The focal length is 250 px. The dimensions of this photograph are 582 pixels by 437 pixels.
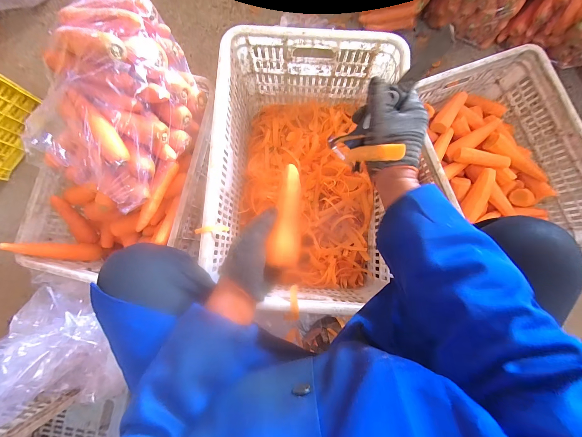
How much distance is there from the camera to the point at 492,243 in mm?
272

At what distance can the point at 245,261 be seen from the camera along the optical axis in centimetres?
32.9

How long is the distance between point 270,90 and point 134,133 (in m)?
0.462

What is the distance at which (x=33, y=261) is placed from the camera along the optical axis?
1.809 ft

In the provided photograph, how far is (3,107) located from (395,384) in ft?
3.861

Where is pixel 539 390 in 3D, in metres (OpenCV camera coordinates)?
(0.190, 0.132, 0.188)

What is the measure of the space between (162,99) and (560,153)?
0.948 m

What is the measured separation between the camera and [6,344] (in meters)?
0.471

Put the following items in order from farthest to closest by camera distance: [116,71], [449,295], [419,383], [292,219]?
[116,71], [292,219], [449,295], [419,383]

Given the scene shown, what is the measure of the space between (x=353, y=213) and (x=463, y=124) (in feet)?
1.275

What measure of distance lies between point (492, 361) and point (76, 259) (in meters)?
0.842

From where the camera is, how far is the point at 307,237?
0.679 metres

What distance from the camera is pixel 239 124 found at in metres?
0.692

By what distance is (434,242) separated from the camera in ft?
0.897

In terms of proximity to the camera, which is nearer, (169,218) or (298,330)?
(169,218)

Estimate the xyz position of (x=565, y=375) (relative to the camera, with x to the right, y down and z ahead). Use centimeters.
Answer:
(21.1, 12.0, 18.9)

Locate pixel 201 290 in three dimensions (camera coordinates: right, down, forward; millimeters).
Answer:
(-138, 111, 379)

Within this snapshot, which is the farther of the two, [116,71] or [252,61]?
[252,61]

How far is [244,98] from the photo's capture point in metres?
0.730

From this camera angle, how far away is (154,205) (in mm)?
554

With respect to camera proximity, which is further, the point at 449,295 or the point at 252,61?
the point at 252,61

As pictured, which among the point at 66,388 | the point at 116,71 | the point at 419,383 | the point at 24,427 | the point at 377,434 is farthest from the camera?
the point at 66,388

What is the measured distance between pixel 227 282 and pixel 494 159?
723mm
